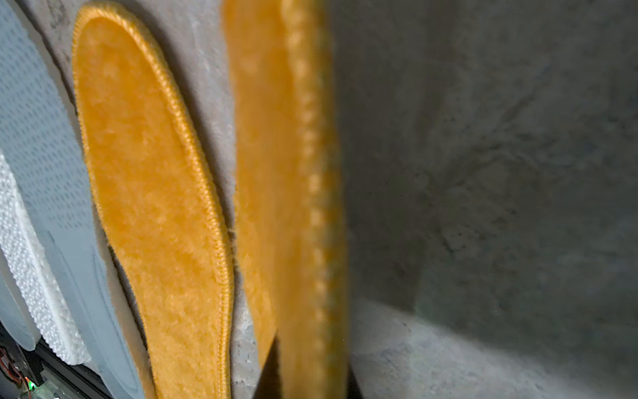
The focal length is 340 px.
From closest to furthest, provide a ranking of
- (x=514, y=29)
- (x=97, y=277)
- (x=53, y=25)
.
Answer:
(x=514, y=29) < (x=53, y=25) < (x=97, y=277)

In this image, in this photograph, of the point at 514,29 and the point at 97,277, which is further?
the point at 97,277

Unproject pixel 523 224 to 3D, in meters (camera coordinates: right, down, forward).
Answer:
(0.043, 0.004, 0.076)

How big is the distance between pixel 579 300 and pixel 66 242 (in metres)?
0.220

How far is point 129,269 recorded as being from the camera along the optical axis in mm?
161

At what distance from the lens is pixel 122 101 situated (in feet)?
0.377

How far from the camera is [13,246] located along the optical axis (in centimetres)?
21.7

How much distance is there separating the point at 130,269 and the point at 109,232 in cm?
1.9

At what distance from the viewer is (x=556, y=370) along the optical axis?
0.087m

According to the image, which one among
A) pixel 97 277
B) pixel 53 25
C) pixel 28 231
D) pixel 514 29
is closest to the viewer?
pixel 514 29

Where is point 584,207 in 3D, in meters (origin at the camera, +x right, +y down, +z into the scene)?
(0.052, 0.001, 0.070)

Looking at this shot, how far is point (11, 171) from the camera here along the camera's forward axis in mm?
179

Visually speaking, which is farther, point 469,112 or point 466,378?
point 466,378

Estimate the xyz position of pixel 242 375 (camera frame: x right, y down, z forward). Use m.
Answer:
(-0.035, 0.072, 0.157)

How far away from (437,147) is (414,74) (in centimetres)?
1.6

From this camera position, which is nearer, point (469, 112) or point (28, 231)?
point (469, 112)

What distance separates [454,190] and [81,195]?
16.1cm

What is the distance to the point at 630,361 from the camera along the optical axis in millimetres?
79

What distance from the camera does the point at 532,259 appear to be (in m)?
0.078

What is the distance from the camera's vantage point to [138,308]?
0.574ft

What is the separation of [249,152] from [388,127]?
36mm

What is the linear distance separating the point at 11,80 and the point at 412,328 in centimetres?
18.7

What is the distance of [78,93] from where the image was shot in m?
0.125
